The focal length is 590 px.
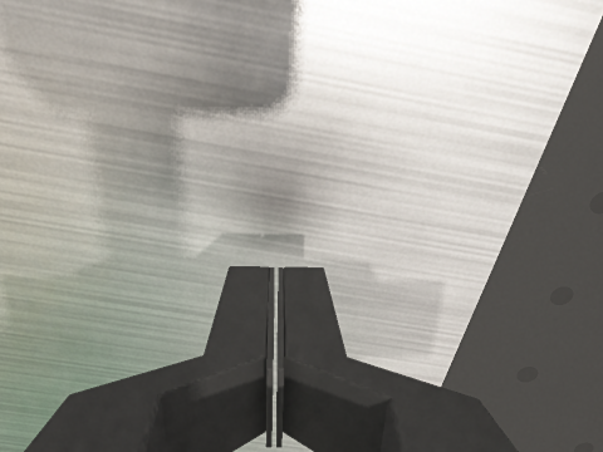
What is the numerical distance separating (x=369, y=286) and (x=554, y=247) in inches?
1.74

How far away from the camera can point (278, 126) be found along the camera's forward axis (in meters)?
0.12

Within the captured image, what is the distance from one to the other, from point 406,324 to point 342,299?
0.059 ft

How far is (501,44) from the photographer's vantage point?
0.374ft

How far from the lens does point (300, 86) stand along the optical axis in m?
0.12

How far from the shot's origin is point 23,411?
0.16 m

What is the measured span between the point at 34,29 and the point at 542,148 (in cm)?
10.4

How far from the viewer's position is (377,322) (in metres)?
0.14

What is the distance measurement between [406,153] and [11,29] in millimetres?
81

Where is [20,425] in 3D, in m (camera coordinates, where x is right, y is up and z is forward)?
(-0.077, -0.055, 0.159)

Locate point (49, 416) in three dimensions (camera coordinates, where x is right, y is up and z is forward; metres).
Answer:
(-0.068, -0.052, 0.157)

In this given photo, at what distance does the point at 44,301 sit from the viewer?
0.457ft

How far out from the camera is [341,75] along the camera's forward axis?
116 millimetres

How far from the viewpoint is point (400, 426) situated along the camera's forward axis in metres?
0.08

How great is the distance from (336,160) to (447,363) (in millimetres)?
64

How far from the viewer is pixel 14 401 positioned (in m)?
0.15

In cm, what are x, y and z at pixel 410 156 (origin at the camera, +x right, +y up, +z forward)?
(2.3, 1.5, 12.4)
